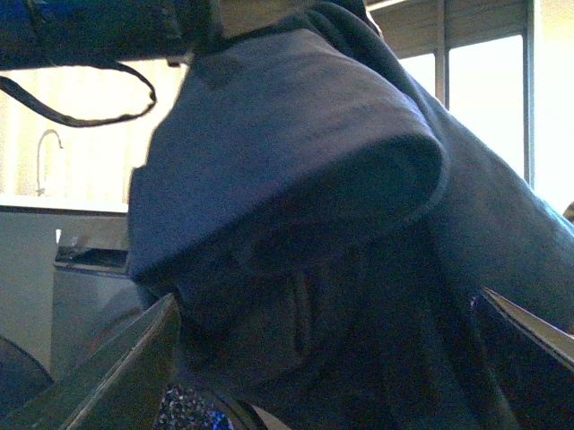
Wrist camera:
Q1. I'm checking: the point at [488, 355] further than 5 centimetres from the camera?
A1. Yep

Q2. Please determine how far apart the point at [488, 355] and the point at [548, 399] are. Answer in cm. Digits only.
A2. 1.8

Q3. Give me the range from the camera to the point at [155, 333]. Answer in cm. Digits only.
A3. 8.4

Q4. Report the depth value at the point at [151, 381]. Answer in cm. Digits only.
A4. 8.1

